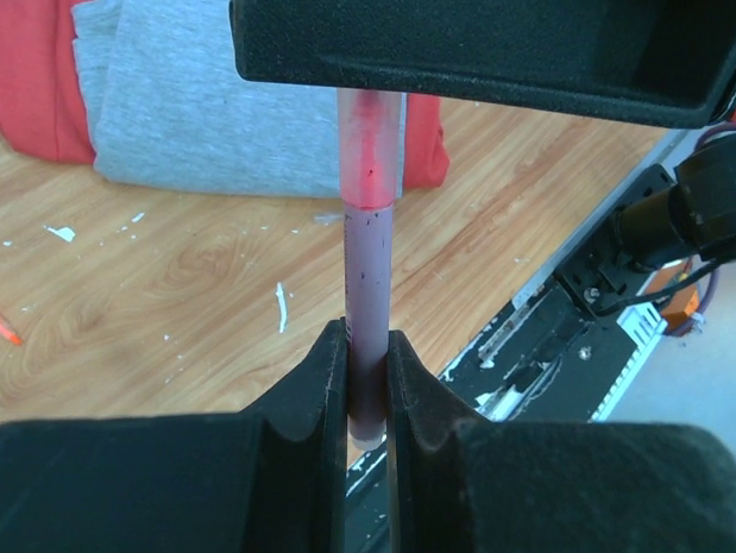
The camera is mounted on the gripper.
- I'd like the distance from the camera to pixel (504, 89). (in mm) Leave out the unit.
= 76
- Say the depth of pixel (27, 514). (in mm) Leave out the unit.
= 31
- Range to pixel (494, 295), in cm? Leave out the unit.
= 37.4
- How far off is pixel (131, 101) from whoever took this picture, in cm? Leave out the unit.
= 27.3
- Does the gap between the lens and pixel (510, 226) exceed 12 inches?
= Yes
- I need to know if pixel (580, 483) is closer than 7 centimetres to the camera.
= Yes
